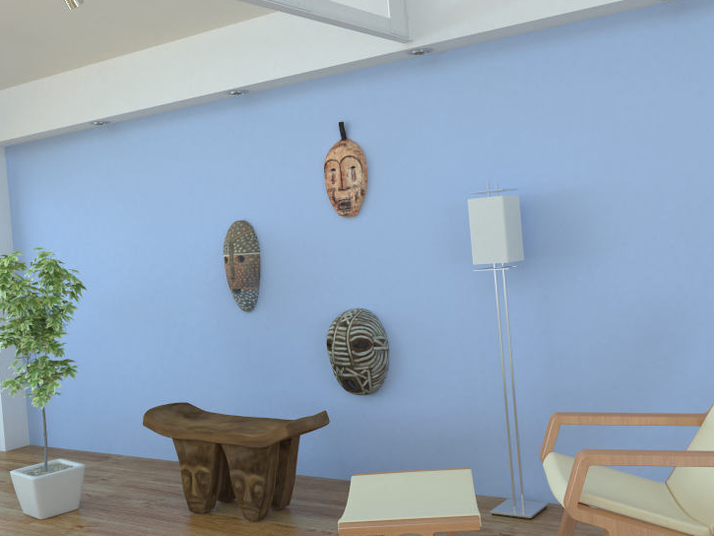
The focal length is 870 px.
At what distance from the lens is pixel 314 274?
4.84 m

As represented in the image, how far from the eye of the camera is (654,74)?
3.73 meters

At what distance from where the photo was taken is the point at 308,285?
487cm

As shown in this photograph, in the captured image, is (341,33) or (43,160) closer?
(341,33)

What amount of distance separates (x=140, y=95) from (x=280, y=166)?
104 cm

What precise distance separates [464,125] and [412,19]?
1.86 ft

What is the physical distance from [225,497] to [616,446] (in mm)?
1986

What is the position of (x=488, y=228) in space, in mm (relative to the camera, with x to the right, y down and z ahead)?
(595, -181, 3945)

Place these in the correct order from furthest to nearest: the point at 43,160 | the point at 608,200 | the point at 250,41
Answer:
the point at 43,160 > the point at 250,41 > the point at 608,200

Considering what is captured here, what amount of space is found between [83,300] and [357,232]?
7.70 ft

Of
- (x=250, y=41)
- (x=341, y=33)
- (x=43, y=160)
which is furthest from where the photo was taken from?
(x=43, y=160)

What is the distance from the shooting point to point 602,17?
3.83m

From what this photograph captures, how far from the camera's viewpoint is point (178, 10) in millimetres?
4708

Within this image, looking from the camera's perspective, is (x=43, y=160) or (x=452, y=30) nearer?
(x=452, y=30)

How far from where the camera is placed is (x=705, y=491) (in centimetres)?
290

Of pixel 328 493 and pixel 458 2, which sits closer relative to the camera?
pixel 458 2

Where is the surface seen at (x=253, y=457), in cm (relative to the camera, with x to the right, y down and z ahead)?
(-49, 91, 420)

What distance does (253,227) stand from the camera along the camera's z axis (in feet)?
16.6

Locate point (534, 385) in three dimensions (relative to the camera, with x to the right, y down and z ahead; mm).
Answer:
(836, 554, 4154)

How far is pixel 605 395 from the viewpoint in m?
3.96

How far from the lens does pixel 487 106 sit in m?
4.18

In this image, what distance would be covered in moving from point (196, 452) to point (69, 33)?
2581 millimetres

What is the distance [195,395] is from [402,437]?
4.92 feet
